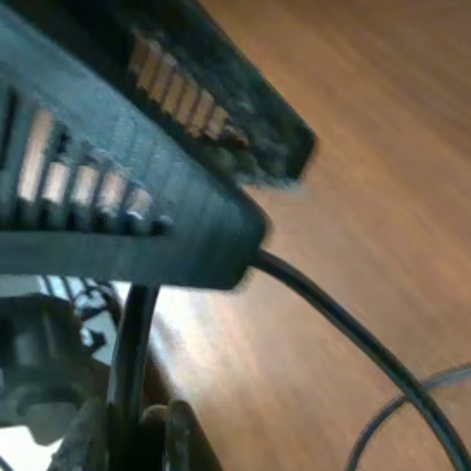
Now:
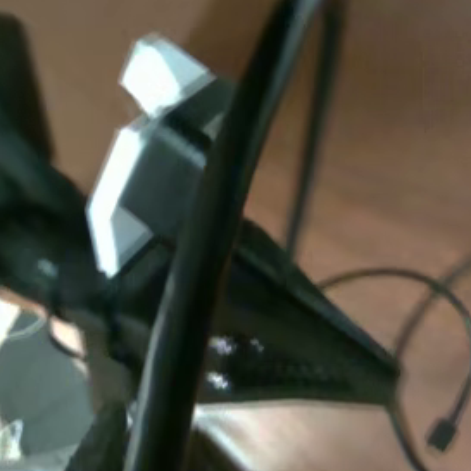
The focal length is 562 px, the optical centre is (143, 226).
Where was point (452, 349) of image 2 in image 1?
out of view
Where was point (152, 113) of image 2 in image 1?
moved
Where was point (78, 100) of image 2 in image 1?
out of view
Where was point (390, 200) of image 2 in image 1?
out of view
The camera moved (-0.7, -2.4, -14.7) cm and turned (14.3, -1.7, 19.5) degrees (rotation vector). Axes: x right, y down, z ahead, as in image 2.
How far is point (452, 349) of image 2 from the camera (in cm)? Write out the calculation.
In image 1: out of view, so can't triangulate
Depth ≈ 48.6 cm
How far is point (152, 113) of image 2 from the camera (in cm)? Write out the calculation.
In image 1: it moved, so can't triangulate
Depth ≈ 16.8 cm
